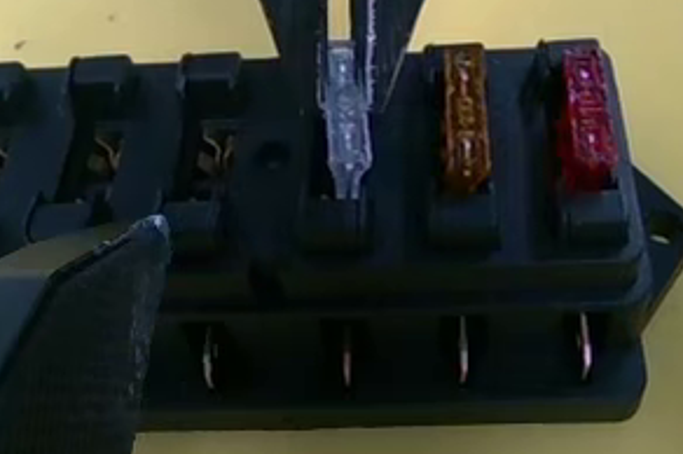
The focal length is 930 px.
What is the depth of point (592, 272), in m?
0.104
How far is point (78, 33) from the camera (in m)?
0.168
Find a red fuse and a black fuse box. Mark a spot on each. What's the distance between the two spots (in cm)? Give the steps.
Red fuse: at (588, 139), depth ≈ 10.8 cm
Black fuse box: at (410, 303), depth ≈ 10.6 cm
Offset in the image plane ≈ 2.8 cm
Depth offset = 10.8 − 10.6 = 0.2 cm
Straight-line distance = √(offset in the image plane² + depth offset²) = √(2.8² + 0.2²) = 2.8 cm
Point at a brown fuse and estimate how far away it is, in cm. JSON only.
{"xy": [464, 129], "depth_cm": 10.9}
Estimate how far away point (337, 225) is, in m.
0.103
